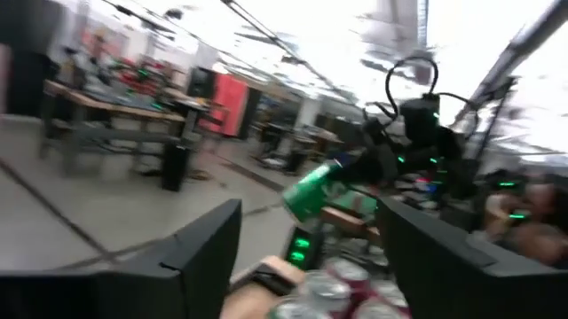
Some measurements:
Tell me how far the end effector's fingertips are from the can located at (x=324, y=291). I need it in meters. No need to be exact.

0.26

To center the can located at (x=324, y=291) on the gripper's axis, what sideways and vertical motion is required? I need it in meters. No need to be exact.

right: 0.03 and down: 0.20

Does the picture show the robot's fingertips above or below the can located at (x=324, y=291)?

above

